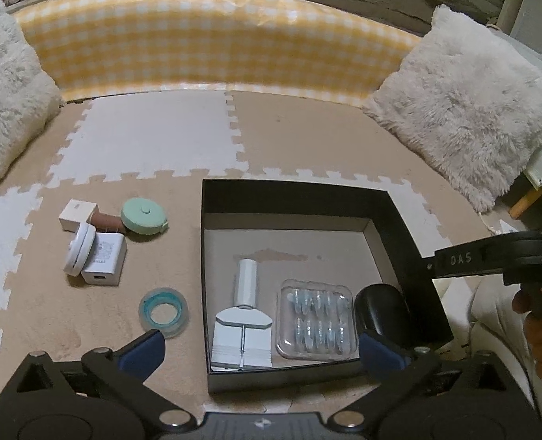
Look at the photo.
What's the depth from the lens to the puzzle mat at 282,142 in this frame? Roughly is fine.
19 inches
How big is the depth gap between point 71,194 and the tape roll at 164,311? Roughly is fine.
3 inches
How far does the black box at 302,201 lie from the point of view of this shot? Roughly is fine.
12 inches
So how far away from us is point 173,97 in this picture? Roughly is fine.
21 inches
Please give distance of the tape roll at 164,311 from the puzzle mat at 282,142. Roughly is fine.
13 inches
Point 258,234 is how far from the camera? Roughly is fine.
13 inches
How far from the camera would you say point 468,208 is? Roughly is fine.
19 inches
